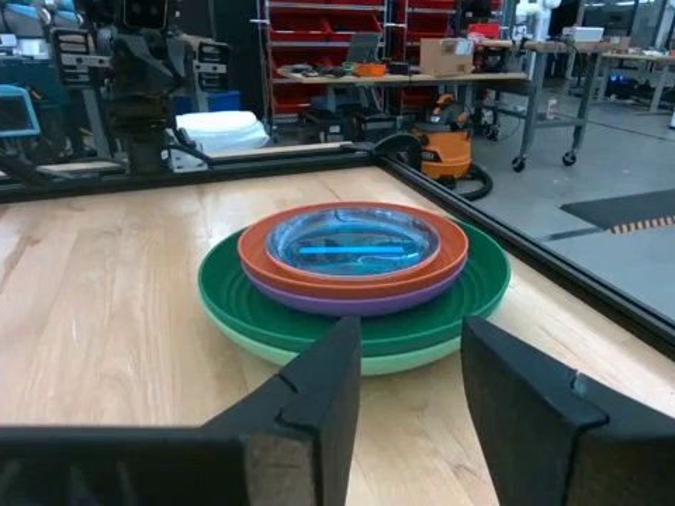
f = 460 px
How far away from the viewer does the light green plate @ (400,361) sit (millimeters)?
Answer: 287 millimeters, roughly.
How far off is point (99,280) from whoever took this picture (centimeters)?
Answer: 44.5 centimeters, roughly.
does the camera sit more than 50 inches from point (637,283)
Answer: Yes.
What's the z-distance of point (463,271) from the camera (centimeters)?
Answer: Its depth is about 40.3 centimeters.
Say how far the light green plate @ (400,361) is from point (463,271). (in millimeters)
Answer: The distance is about 147 millimeters.
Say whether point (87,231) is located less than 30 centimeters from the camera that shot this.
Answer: No.
